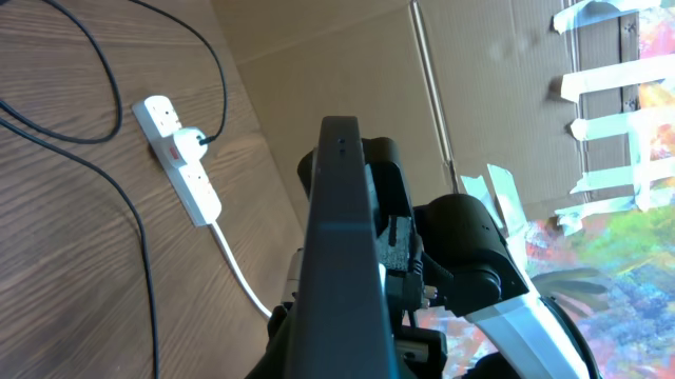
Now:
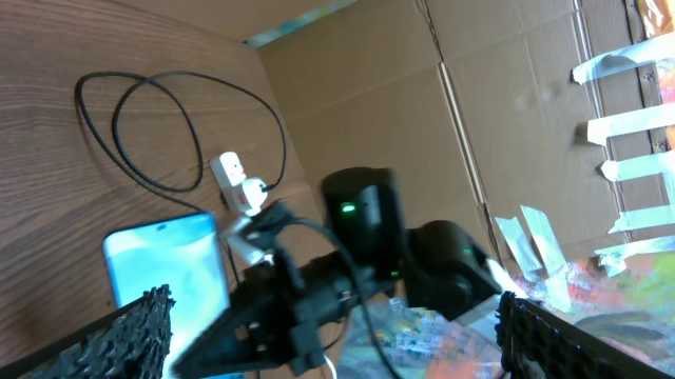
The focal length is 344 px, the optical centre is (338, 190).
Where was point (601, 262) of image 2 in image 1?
[560, 222]
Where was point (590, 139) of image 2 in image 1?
[563, 95]
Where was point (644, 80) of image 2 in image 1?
[625, 31]
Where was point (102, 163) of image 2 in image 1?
out of view
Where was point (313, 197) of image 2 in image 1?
[270, 151]
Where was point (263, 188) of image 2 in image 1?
[201, 141]
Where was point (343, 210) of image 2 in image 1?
moved
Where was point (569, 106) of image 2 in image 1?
[545, 58]
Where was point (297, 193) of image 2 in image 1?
[250, 146]
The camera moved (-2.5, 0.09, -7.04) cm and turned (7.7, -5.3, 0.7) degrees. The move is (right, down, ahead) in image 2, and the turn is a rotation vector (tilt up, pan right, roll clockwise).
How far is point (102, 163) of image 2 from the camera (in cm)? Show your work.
Same point in image 1: out of view, so can't triangulate
Depth ~ 39.2 cm
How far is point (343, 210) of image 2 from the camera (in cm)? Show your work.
Same point in image 1: it moved, so can't triangulate
Depth ~ 28.4 cm
